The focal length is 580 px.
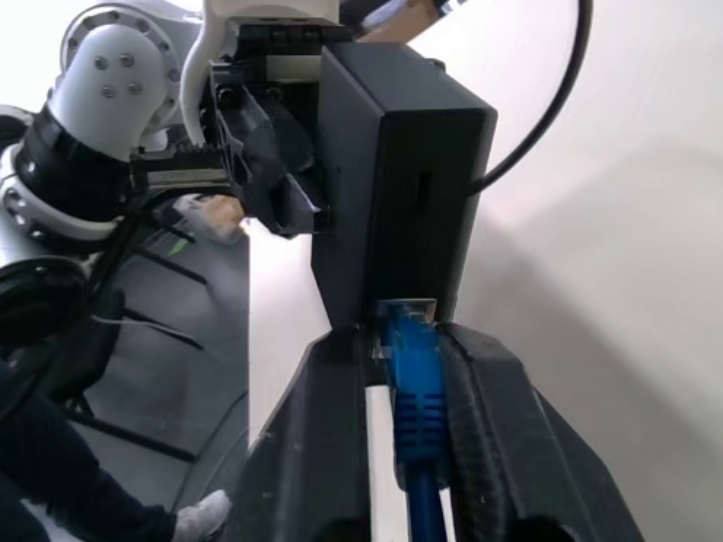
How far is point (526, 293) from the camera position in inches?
10.60

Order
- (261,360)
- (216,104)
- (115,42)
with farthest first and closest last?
(261,360) > (115,42) > (216,104)

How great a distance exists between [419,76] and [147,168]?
0.107 metres

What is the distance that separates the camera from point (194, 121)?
7.74 inches

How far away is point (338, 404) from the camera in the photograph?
0.071m

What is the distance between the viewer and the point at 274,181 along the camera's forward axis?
0.117 metres

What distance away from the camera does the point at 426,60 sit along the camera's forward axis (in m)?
0.106

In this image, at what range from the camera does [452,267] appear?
102 mm

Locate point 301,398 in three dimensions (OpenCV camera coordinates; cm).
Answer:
(-0.8, 1.6, 7.3)

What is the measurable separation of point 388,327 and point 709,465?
5.33 inches

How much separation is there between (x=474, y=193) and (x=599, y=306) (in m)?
0.169

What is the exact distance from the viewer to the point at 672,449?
0.186m

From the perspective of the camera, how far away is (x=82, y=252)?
11.57 inches

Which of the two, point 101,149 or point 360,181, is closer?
point 360,181

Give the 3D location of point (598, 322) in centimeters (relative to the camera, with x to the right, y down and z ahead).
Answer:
(9.6, 2.1, 23.7)

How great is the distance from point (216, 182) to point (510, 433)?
0.144 meters

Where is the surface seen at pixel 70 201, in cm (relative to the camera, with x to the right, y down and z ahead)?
(-13.9, -3.3, 26.9)

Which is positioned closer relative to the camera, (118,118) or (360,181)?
(360,181)

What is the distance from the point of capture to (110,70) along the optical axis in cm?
23.8

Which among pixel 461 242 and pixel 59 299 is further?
pixel 59 299

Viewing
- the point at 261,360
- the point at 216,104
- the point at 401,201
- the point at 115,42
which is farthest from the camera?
the point at 261,360

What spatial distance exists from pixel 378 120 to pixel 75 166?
22.1cm

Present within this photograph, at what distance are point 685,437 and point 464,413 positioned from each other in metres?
0.151
